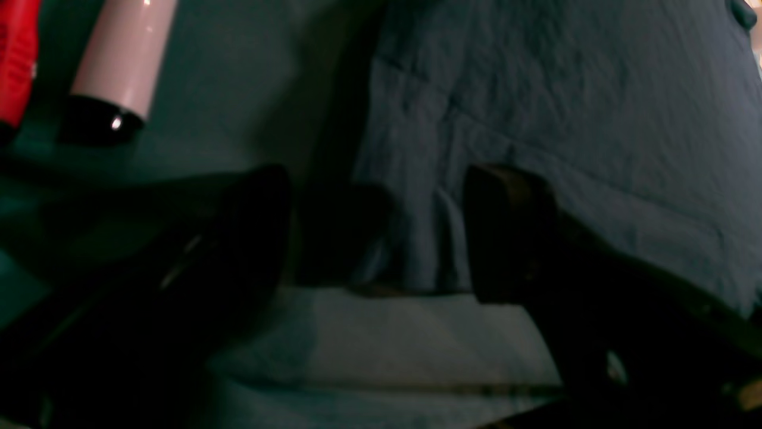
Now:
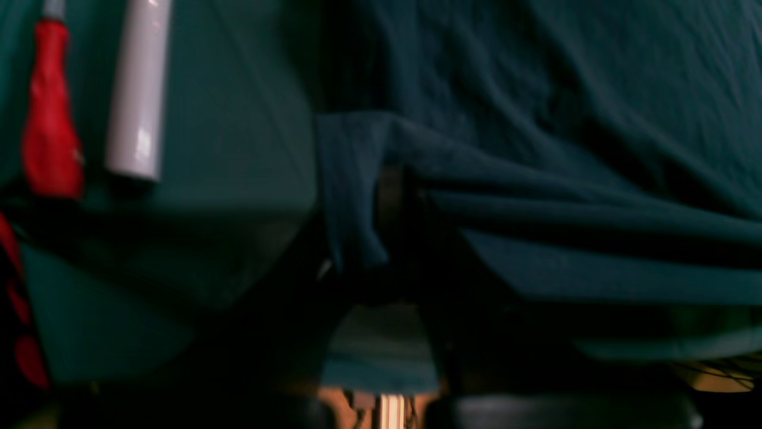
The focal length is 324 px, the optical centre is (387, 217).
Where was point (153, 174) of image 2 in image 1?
moved
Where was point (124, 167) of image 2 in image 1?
moved
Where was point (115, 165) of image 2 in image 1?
moved
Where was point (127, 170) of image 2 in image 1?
moved
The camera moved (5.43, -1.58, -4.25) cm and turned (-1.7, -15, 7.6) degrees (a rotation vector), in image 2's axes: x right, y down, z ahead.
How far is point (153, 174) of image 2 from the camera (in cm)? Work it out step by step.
Same point in image 1: it moved, so can't triangulate
Depth by eye ≈ 15.1 cm
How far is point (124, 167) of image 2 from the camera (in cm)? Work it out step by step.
Same point in image 1: it moved, so can't triangulate
Depth by eye ≈ 14.5 cm
